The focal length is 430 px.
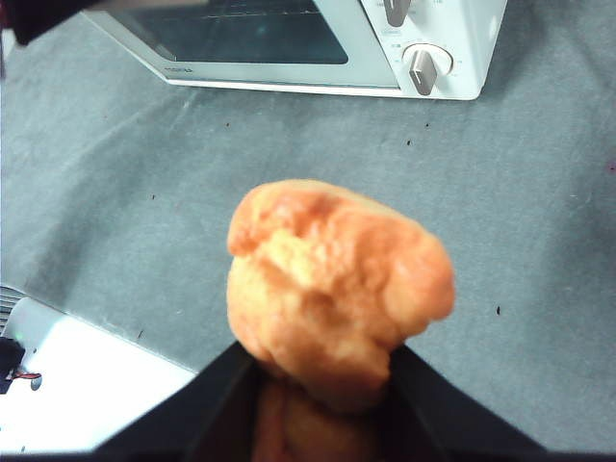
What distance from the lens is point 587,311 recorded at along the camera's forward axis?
0.297m

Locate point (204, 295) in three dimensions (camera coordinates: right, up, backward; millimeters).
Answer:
(-112, -66, -437)

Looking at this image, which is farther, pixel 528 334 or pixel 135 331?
pixel 135 331

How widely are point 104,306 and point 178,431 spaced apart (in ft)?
1.558

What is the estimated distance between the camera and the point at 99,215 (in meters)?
0.542

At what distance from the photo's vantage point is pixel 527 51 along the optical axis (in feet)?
1.216

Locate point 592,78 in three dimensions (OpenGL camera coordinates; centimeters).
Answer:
(21.7, 11.9, -34.1)

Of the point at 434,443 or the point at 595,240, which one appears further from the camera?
the point at 595,240

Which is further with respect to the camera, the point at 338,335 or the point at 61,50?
the point at 61,50

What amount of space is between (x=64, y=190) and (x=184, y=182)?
20.9 centimetres

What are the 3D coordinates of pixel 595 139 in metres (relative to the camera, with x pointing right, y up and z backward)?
(0.210, 0.068, -0.327)

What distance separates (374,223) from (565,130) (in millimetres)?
317

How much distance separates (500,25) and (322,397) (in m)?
0.361

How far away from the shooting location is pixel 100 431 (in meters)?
0.437

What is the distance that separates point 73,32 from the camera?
708 mm

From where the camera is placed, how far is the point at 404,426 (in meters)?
0.084

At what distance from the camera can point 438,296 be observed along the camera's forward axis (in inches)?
3.39

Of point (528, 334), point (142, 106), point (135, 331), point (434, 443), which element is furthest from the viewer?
point (142, 106)

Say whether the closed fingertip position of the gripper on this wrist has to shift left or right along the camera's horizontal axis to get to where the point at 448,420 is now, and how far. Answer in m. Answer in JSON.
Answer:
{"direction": "right", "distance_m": 0.021}

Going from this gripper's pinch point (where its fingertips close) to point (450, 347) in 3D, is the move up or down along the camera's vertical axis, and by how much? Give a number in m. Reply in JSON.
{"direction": "down", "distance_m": 0.059}

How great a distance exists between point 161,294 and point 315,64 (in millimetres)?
281

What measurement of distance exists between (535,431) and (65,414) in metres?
0.450

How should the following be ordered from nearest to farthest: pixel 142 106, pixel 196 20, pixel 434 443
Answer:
pixel 434 443 < pixel 196 20 < pixel 142 106

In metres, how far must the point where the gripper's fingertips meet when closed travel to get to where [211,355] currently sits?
0.318

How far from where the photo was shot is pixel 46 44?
0.733 metres

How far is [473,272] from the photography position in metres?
0.336

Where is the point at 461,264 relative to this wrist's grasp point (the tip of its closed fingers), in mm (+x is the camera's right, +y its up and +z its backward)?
(113, 2, -218)
